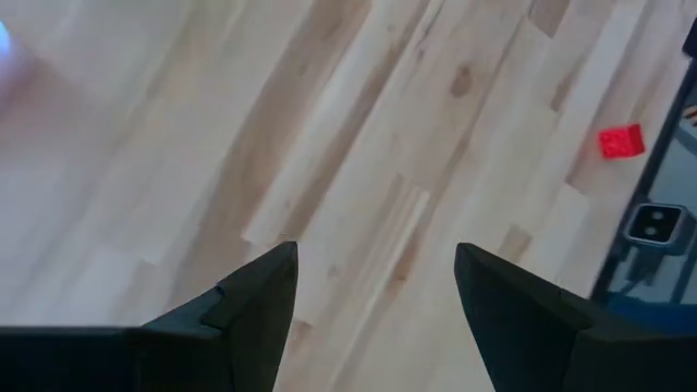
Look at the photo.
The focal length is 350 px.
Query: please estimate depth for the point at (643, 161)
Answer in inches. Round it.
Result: approximately 16 in
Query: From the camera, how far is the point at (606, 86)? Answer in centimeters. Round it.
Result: approximately 39 cm
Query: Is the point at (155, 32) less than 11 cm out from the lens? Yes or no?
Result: no
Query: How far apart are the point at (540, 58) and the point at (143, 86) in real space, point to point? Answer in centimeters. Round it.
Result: approximately 37 cm
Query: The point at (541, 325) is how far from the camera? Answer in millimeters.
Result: approximately 67 mm
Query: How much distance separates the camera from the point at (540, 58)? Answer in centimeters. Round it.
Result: approximately 36 cm
